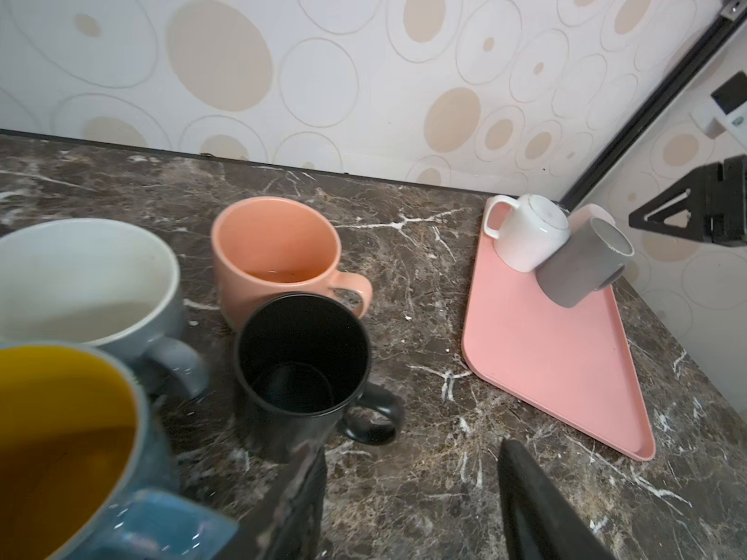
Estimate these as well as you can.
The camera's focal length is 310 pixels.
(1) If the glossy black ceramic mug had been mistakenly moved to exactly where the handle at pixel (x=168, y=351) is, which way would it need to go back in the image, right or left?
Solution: right
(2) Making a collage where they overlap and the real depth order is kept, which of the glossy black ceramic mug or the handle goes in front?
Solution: the handle
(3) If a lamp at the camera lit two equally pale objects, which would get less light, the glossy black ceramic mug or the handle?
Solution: the glossy black ceramic mug
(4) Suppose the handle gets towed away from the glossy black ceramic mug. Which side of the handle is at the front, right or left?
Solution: left
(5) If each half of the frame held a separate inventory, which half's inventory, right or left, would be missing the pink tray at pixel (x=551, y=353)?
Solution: left
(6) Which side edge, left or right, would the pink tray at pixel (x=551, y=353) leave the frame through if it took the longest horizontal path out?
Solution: left
